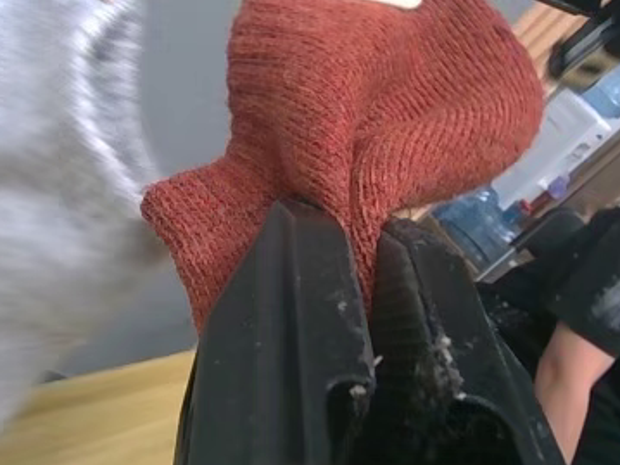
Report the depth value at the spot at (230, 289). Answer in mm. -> The depth of the spot at (230, 289) is 75 mm.
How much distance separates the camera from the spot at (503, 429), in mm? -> The spot at (503, 429) has a depth from the camera of 65 mm.
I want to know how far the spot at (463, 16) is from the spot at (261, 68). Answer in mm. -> The direct distance between the spot at (463, 16) and the spot at (261, 68) works out to 35 mm.
